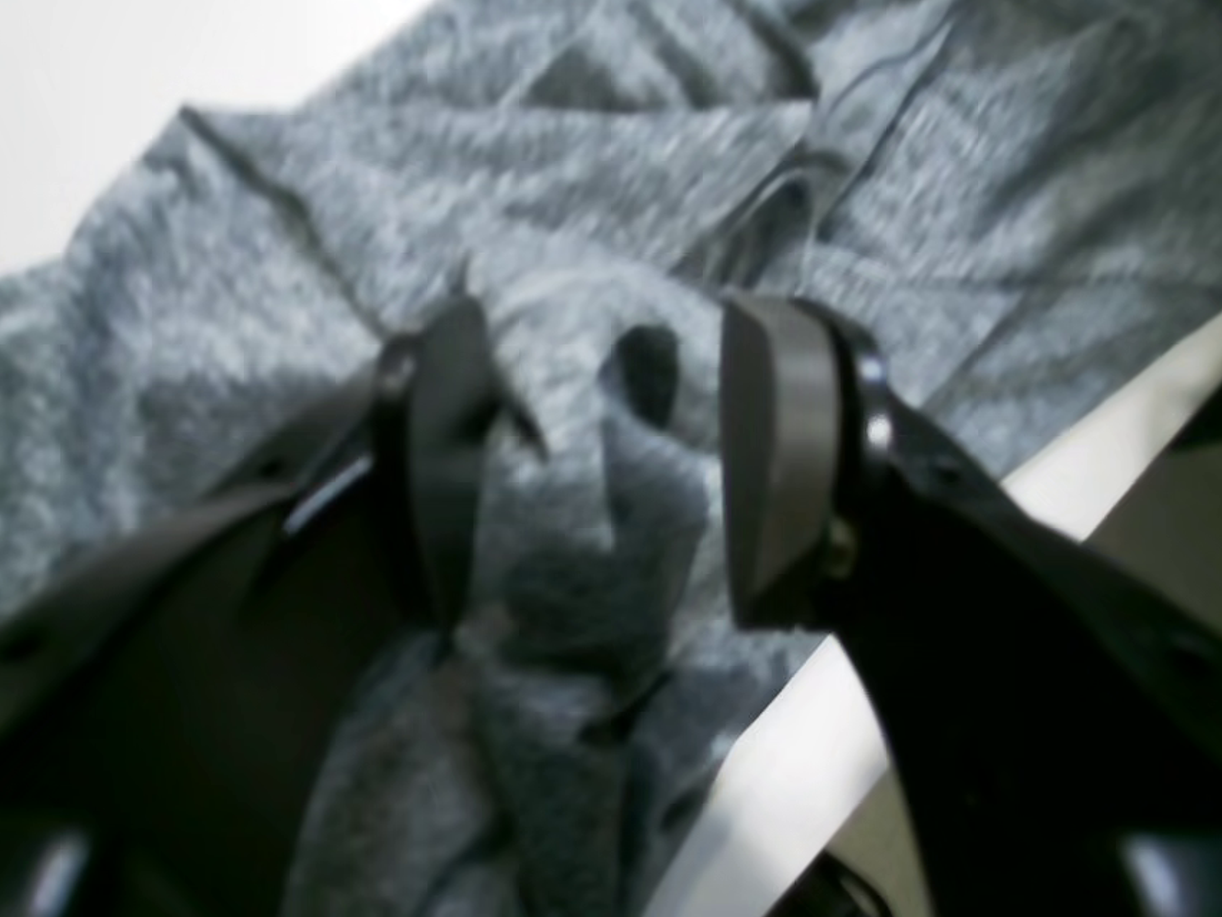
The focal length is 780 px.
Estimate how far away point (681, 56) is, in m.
0.18
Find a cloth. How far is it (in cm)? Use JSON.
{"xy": [951, 105], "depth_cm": 21.1}
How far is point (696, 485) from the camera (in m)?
0.17
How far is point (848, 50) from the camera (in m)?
0.21
